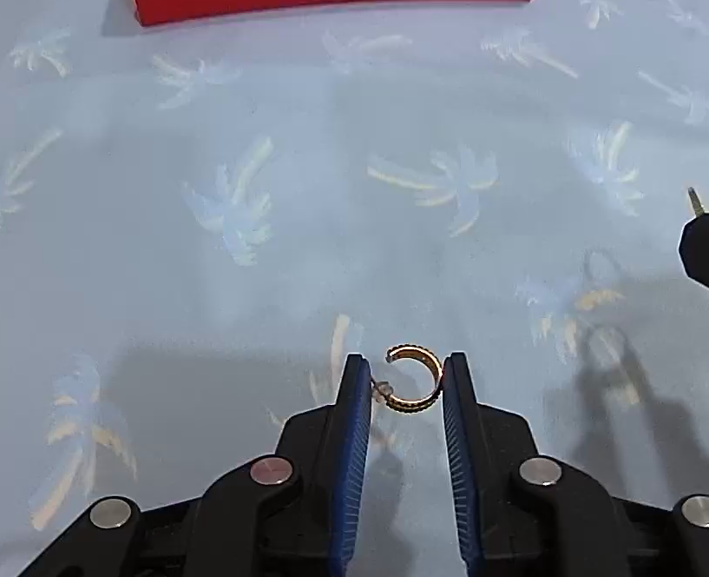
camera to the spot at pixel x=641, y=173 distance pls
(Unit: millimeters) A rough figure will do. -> 212mm.
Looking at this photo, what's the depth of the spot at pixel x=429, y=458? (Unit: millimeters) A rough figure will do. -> 153mm.
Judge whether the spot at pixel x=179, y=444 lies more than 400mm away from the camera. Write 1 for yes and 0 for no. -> 0
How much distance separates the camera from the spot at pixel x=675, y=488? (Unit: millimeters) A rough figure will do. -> 145mm.
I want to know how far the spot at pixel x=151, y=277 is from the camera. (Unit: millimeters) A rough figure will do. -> 178mm.
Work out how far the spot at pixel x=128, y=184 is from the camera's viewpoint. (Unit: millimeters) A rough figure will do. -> 197mm.
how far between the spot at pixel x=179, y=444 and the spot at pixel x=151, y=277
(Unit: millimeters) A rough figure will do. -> 60mm.
